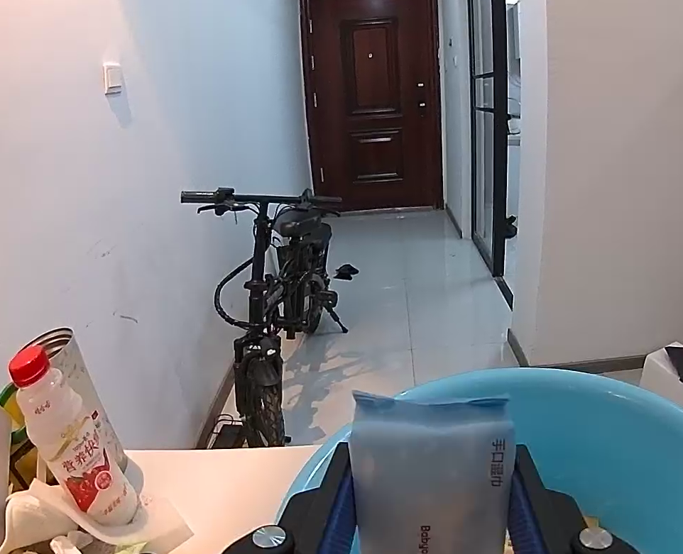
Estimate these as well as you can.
(1) What's the camera's distance to pixel (x=429, y=265)?
Solution: 2.78 meters
(2) Looking at this photo, is pixel (x=297, y=276) or pixel (x=388, y=86) farther from where the picture was taken?
Solution: pixel (x=388, y=86)
(3) Please determine how far apart pixel (x=407, y=369) and pixel (x=429, y=265) are.
Solution: 1.15 meters
(4) camera to pixel (x=407, y=369) distance pls
Solution: 1.76 meters
